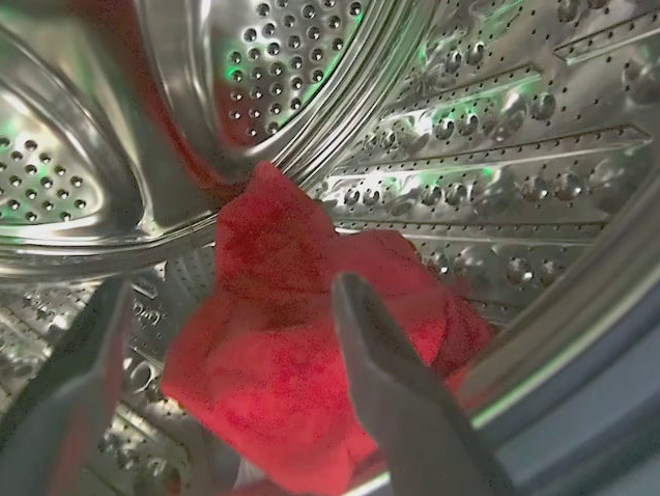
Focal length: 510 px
Query: The spot at pixel 245,75 — depth?
Result: Roughly 0.370 meters from the viewpoint.
Query: How far is the spot at pixel 227,63 from where the picture was taken?
Result: 0.364 meters or so.
Query: Give the range difference of the spot at pixel 208,55 relative to the spot at pixel 581,362.
Result: Around 0.194 meters, I think.
Query: What's the distance to the spot at pixel 497,388 from the camera position?
Result: Depth: 0.176 meters.
Query: What's the camera depth reading for the spot at pixel 276,92?
Result: I'd estimate 0.382 meters.
